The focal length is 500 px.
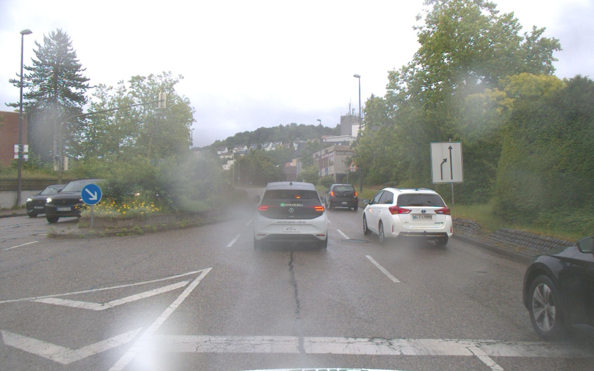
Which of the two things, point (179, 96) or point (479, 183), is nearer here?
point (479, 183)

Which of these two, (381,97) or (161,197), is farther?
(381,97)

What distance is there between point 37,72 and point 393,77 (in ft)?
141

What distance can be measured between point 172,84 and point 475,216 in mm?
53481

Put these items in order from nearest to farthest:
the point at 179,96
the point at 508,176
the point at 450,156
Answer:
the point at 508,176 < the point at 450,156 < the point at 179,96

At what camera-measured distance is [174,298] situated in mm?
6697

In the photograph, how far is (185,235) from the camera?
14888 millimetres

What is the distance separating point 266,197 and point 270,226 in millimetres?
631

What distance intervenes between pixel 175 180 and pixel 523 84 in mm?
22181

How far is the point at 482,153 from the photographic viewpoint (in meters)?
21.4

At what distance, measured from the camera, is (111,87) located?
242ft

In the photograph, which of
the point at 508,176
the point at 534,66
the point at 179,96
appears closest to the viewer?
the point at 508,176

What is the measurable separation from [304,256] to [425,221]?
10.5 feet

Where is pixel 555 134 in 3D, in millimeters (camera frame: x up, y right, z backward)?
(1285, 6895, -13353)

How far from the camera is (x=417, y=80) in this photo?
126 feet

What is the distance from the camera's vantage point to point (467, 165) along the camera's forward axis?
21644 mm

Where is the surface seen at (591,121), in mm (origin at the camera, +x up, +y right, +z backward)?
(1512, 7273, -12340)

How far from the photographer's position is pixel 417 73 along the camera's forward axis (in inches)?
1502

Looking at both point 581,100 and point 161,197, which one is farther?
point 161,197

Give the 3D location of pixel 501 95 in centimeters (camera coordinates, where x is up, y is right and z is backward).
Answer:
(500, 1195, -2936)

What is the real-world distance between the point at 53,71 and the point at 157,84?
11745 mm

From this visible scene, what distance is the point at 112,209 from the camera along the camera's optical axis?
1513 centimetres

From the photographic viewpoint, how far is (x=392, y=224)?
1231 cm
